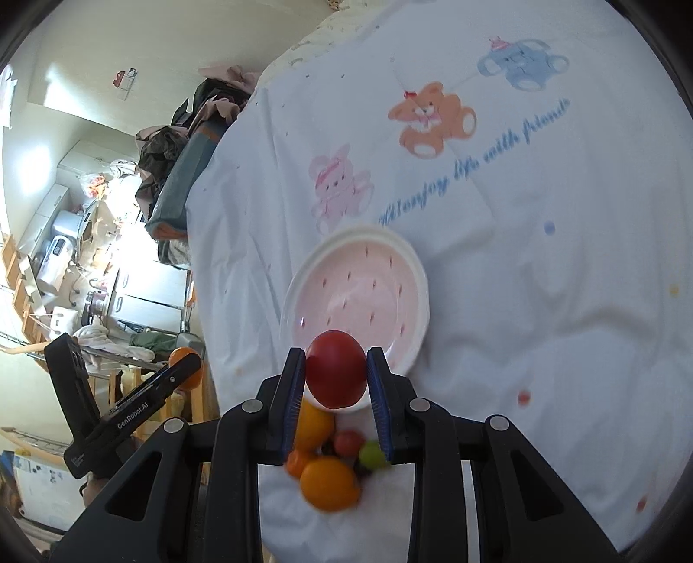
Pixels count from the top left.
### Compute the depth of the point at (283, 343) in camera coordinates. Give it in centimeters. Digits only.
33.0

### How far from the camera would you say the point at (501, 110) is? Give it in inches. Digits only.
7.8

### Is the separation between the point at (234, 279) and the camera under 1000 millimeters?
yes

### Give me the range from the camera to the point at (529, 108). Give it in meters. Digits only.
0.173

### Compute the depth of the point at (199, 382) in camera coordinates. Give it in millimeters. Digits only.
234

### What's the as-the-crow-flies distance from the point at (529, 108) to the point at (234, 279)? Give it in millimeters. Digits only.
523

